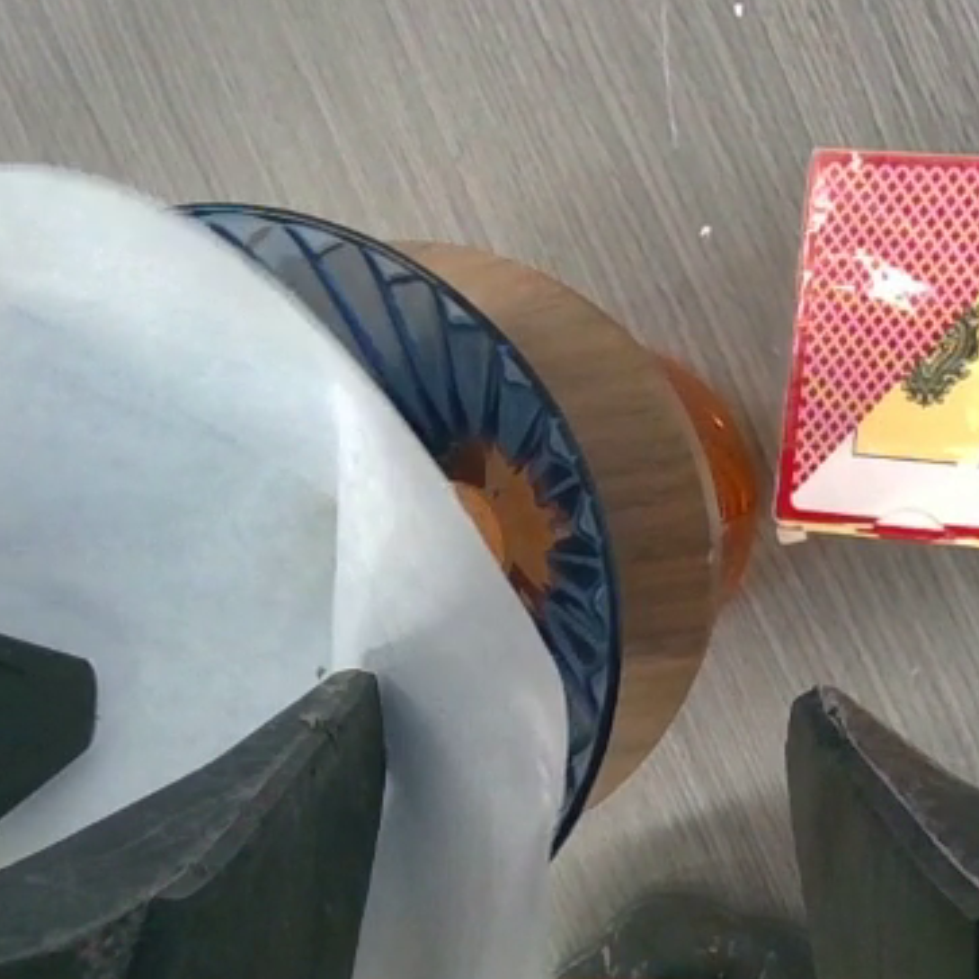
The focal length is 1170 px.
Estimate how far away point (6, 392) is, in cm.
14.5
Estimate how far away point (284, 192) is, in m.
0.333
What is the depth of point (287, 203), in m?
0.333
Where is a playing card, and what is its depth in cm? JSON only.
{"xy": [942, 233], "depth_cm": 27.6}
